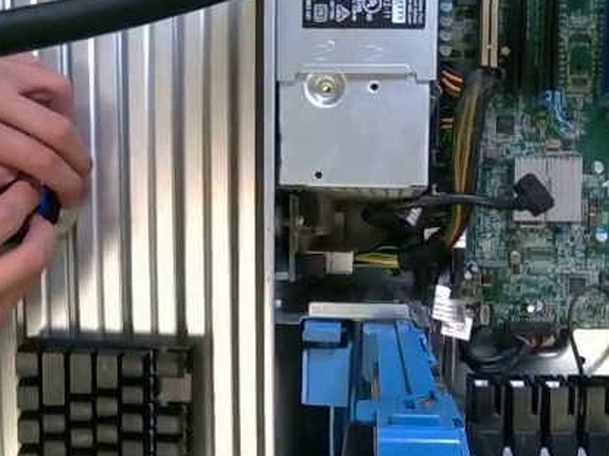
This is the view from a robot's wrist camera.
How much farther the spot at (338, 439) is than the spot at (303, 30) from the camera: 4.1 centimetres.
The distance between the lens and the keyboard located at (99, 436) is 40.2 centimetres.
Between the keyboard located at (99, 436) and the spot at (351, 258), the distance is 22.9 centimetres.
The distance between the lens and the spot at (244, 270) is 41.9 centimetres.
By my estimate, the spot at (198, 49) is 42.7 centimetres from the camera.
For the spot at (351, 258) versus the spot at (35, 380), closer to the camera is the spot at (351, 258).
The real-world distance between the spot at (35, 380) and the spot at (244, 270) is approximately 16.3 centimetres.
By my estimate, the spot at (213, 261) is 42.5 centimetres from the camera.
